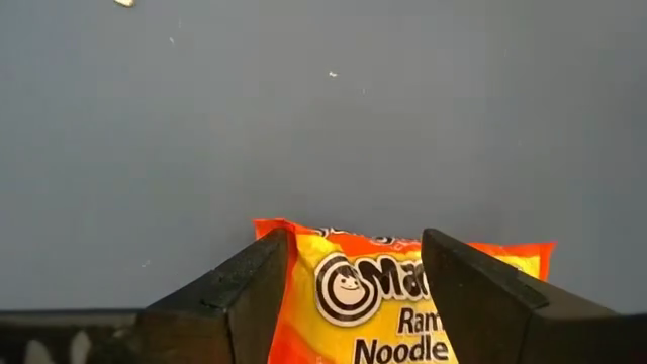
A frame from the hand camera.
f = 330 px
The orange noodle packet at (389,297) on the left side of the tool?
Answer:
No.
